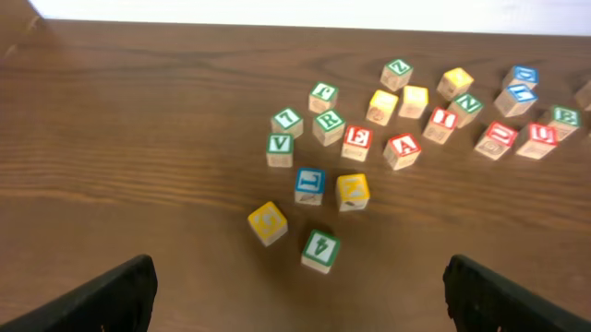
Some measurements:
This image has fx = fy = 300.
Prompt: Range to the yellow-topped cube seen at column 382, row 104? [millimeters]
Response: 388 millimeters

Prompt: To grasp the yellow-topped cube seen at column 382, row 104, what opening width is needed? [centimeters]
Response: 3.1 centimeters

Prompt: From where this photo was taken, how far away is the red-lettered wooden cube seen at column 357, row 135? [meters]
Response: 0.363 meters

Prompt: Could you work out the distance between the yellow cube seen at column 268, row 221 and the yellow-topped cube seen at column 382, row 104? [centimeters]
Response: 21.2 centimeters

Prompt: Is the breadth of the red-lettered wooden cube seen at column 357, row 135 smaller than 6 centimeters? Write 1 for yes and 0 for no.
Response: 1

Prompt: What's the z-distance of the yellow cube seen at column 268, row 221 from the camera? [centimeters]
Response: 30.9 centimeters

